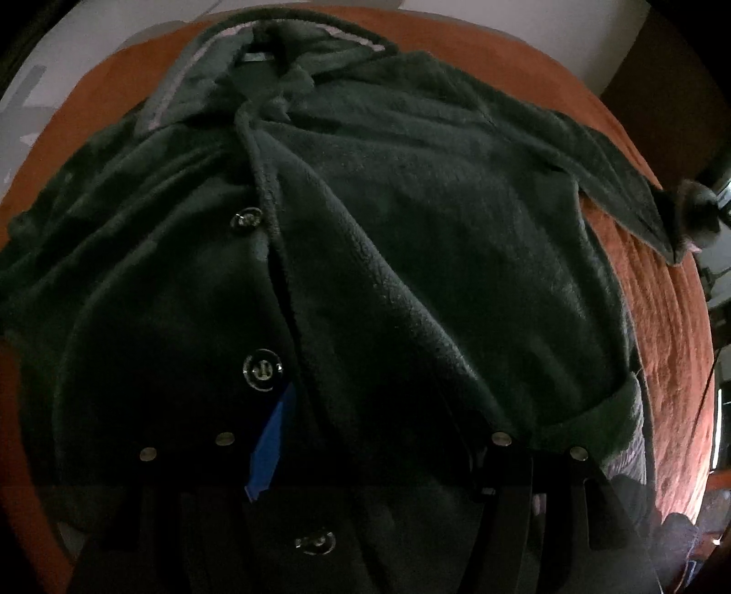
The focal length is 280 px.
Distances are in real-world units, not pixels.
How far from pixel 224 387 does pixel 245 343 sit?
0.081 feet

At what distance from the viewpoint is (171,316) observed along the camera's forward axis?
0.412 feet

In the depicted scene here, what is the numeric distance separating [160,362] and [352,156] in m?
0.18

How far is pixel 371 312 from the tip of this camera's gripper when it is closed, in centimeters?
3.2

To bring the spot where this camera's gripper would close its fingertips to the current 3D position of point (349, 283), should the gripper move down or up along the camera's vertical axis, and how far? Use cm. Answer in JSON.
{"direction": "up", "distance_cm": 4.6}

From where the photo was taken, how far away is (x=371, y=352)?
0.13m

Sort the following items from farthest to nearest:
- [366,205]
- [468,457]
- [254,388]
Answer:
[366,205]
[254,388]
[468,457]

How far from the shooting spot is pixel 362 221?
6.56 inches

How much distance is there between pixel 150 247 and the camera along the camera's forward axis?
0.13m

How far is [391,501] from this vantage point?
0.11 metres

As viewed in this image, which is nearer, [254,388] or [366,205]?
[254,388]

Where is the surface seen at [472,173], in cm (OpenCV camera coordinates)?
(8.5, -10.4, 19.0)

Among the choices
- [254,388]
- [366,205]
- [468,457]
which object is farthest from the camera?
[366,205]

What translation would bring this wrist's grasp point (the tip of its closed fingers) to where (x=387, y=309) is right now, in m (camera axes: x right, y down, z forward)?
(0.012, -0.033, 0.001)

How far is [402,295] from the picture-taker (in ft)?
0.43

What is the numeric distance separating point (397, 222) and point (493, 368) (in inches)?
4.06

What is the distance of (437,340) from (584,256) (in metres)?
0.15

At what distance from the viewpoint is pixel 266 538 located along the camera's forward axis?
0.315 feet

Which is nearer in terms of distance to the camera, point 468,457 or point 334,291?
point 468,457

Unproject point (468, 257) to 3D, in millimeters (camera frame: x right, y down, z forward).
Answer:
(65, -30, 163)

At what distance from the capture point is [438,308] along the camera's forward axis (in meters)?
0.15

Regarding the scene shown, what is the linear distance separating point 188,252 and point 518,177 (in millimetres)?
253

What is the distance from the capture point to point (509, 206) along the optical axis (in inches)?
7.11

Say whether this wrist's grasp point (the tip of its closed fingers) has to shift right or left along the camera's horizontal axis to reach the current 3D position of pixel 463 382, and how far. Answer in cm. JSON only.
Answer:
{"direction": "right", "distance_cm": 4.7}

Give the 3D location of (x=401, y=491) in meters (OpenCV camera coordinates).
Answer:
(0.018, 0.087, 0.111)

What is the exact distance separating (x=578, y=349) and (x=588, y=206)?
0.556ft

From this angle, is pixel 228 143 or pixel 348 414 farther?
pixel 228 143
